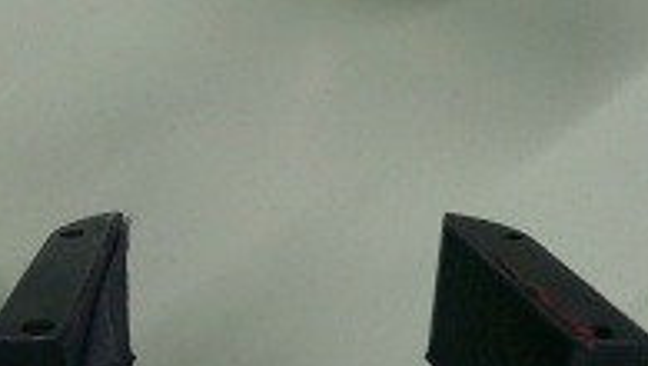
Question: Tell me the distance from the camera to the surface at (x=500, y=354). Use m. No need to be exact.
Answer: 0.09

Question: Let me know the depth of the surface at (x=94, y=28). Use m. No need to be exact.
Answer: 0.17

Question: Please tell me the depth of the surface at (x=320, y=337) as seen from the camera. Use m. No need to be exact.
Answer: 0.16

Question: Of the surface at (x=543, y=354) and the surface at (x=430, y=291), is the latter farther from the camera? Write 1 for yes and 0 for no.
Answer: 1

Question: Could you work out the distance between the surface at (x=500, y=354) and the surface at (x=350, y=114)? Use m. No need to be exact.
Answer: 0.10

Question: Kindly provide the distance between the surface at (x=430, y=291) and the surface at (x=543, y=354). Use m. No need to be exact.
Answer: 0.09

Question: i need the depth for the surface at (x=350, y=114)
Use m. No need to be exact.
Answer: 0.18

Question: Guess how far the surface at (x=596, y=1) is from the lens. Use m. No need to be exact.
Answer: 0.22

